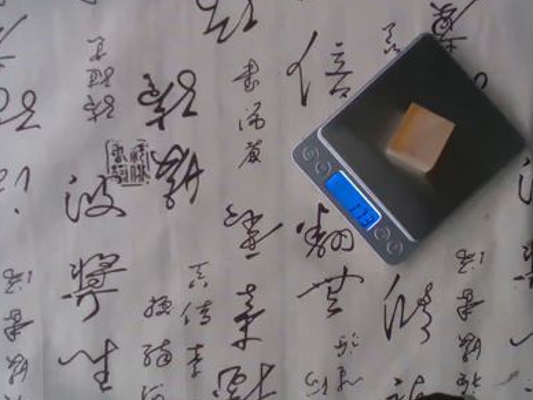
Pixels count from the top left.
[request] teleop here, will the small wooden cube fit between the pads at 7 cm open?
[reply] Yep
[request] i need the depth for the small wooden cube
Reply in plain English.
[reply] The depth is 38.0 cm.
